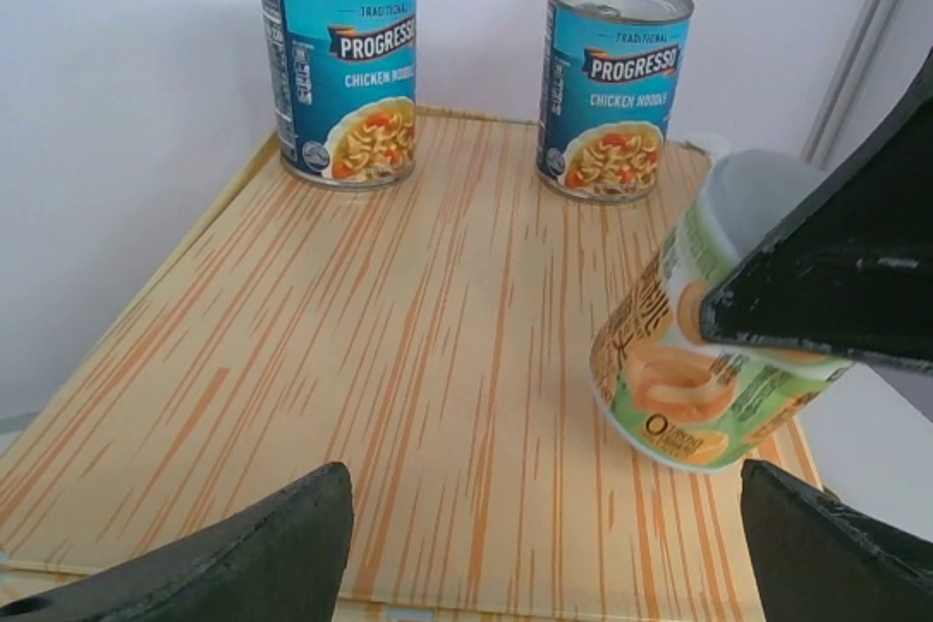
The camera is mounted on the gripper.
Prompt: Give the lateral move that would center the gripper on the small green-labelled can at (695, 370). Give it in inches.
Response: Looks like 1.8 in to the right.

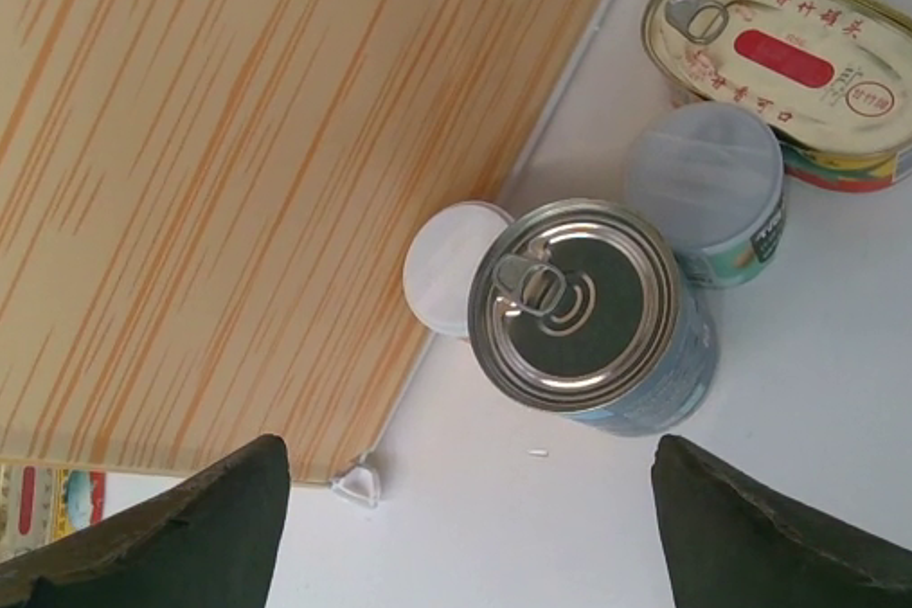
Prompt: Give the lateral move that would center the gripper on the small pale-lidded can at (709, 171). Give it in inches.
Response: Looks like 4.0 in to the right.

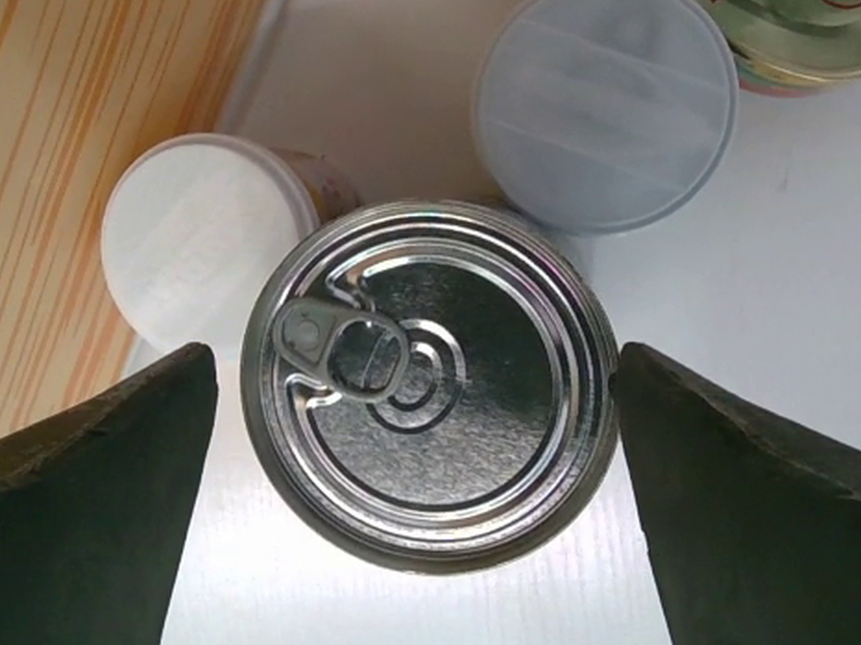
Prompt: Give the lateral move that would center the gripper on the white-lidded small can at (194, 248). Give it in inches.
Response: Looks like 2.4 in to the left.

